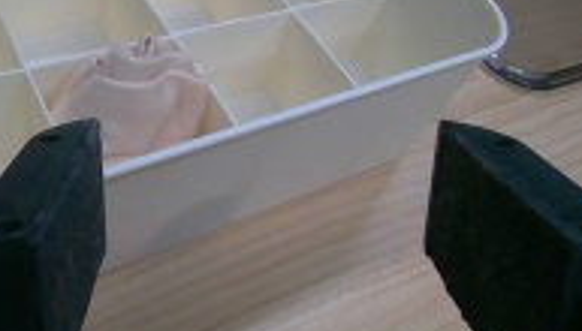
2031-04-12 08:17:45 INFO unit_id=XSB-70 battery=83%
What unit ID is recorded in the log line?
XSB-70
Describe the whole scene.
A white divided organizer sits on a light wood-grain surface, with a folded or bunched piece of pale pink fabric in one of its compartments. Two dark gripper fingers reach in from the left and right sides, and part of a shiny metal object shows near the upper right.
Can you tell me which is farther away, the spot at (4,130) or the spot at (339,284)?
Of the spot at (4,130) and the spot at (339,284), the one sitting further away is the spot at (339,284).
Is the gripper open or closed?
The gripper is open.
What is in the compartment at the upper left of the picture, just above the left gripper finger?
A piece of pale pink fabric
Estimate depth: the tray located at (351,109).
The distance from the camera to the tray located at (351,109) comes out to 22.0 centimetres.
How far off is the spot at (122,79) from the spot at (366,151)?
The straight-line distance between the spot at (366,151) and the spot at (122,79) is 10.8 centimetres.
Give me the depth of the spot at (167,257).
Relative to the camera, the spot at (167,257) sits at a depth of 24.3 centimetres.
